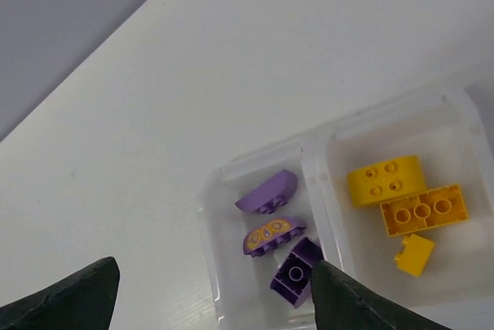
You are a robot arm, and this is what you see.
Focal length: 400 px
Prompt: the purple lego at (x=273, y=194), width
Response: ~2.7 centimetres.

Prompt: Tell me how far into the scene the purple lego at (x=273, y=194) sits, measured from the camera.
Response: ~38.9 centimetres.

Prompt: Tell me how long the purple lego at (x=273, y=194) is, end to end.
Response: ~5.8 centimetres.

